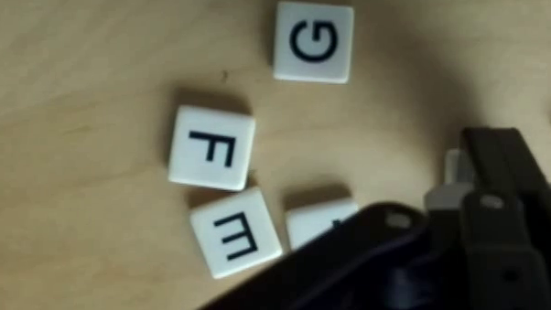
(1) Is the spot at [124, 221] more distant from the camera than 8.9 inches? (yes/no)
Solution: no
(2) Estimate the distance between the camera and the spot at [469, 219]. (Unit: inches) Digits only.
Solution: 4.7
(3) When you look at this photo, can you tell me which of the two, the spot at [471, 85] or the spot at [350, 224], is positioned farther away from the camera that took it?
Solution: spot at [471, 85]
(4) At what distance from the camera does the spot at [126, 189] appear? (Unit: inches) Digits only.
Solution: 6.8
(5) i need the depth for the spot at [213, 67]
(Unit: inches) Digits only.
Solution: 6.5
